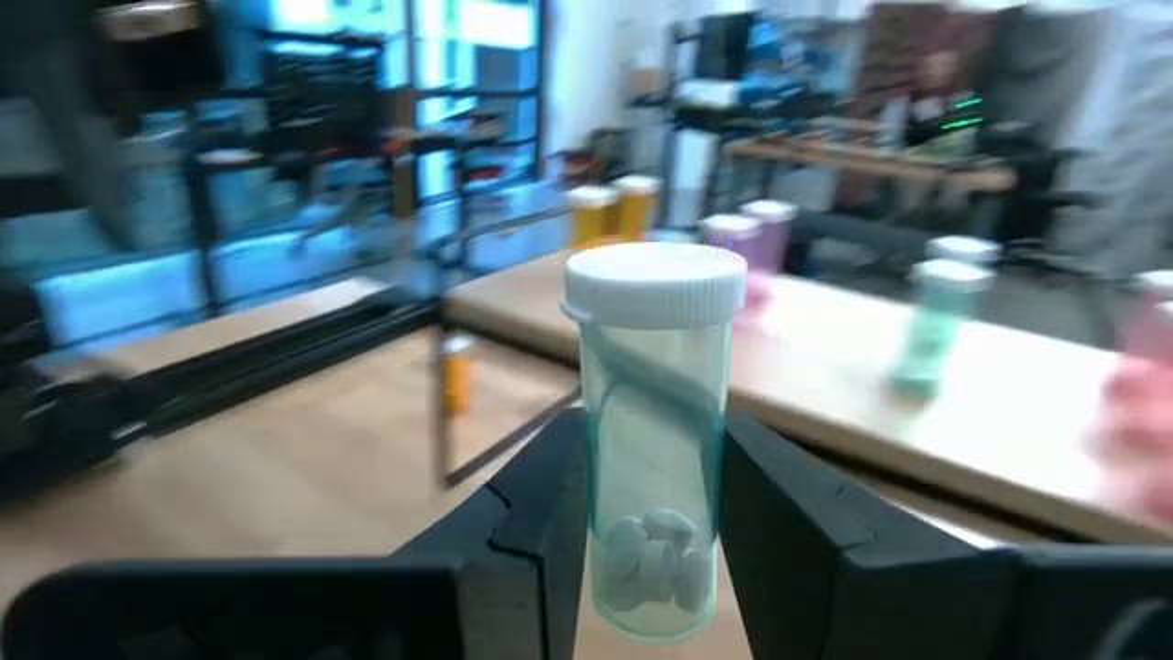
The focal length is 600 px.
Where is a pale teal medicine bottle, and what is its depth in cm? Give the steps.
Location: (950, 281)
Opposite edges: (896, 389), (959, 262)
Span in the image = sqrt((959 - 896)^2 + (389 - 262)^2) = 142 px
Actual span: about 6.7 cm
Distance = focal length * actual span / span in the image = 600 * 6.7 / 142 = 28.3 cm
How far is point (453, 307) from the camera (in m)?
0.368
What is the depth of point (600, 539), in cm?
10.0
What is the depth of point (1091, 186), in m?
4.059
